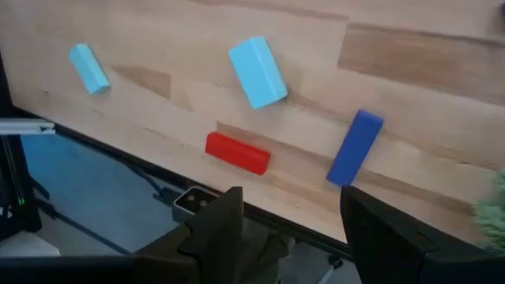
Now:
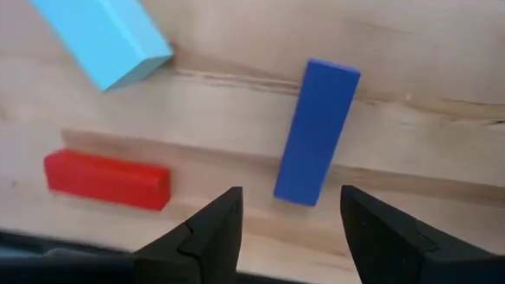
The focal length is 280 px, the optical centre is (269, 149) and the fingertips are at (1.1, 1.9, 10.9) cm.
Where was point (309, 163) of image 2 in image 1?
[349, 165]
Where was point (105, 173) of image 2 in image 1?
[237, 149]
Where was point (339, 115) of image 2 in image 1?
[369, 141]
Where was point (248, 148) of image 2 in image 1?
[317, 151]
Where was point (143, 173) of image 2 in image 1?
[257, 153]
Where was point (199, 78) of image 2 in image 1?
[298, 108]
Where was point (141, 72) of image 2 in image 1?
[272, 103]
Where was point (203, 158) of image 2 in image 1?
[291, 151]
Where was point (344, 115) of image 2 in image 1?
[372, 142]
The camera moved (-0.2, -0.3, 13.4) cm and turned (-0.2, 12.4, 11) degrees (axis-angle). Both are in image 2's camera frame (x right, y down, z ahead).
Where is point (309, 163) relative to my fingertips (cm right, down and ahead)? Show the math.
Match in image 1: (349, 165)
Lens distortion: small
With the camera's turn undone = (349, 165) rotated by (0.2, -12.4, -11) degrees = (288, 154)
Disparity in x = 288 - 309 = -21 px
Pixels from centre = 288 - 269 = 19 px
Depth = (focal length * move right - pixels from centre * move ahead) / disparity = (280 * (-0.2) - 19 * 13.4) / (-21) = (-56 - 254.6) / (-21) = -310.6 / (-21) = 14.8 cm
Right of the camera = (x - centre x) * depth / focal length = (309 - 269) * 14.8 / 280 = 2.1 cm
Down from the camera = (y - centre y) * depth / focal length = (163 - 149) * 14.8 / 280 = 0.7 cm
From the fingertips = (right, down, depth) - fingertips = (2.1, 0.7, 14.8) - (1.1, 1.9, 10.9) = (1.0, -1.2, 3.9) cm
If I closed now, would that point be between the fingertips? no
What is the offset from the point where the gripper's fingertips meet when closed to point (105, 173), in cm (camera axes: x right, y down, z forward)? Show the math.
Match in image 1: (237, 149)
Lens distortion: small
With the camera's turn undone = (237, 149) rotated by (0.2, -12.4, -11) degrees = (174, 160)
Disparity in x = 174 - 105 = 69 px
Pixels from centre = 174 - 269 = -95 px
Depth = (focal length * move right - pixels from centre * move ahead) / disparity = (280 * (-0.2) - (-95) * 13.4) / 69 = (-56 - (-1273)) / 69 = 1217 / 69 = 17.6 cm
Right of the camera = (x - centre x) * depth / focal length = (105 - 269) * 17.6 / 280 = -10.3 cm
Down from the camera = (y - centre y) * depth / focal length = (173 - 149) * 17.6 / 280 = 1.5 cm
From the fingertips = (right, down, depth) - fingertips = (-10.3, 1.5, 17.6) - (1.1, 1.9, 10.9) = (-11.4, -0.4, 6.7) cm
If I closed now, would that point be between the fingertips? no
